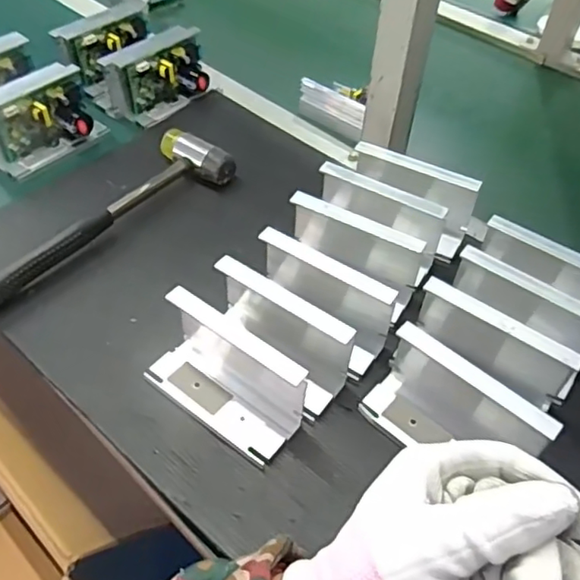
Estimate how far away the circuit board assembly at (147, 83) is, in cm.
74.3
